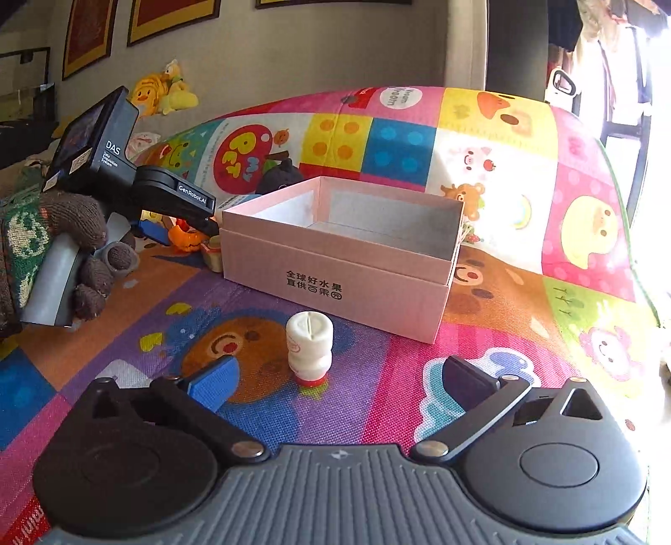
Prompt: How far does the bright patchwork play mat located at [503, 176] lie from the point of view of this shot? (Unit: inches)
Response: 15.8 inches

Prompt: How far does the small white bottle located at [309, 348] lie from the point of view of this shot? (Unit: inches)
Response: 6.5 inches

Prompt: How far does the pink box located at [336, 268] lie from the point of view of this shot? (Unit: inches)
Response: 9.1 inches

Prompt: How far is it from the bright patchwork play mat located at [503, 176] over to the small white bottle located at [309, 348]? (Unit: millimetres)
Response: 400 millimetres

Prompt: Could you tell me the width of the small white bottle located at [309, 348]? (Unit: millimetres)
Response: 25 millimetres

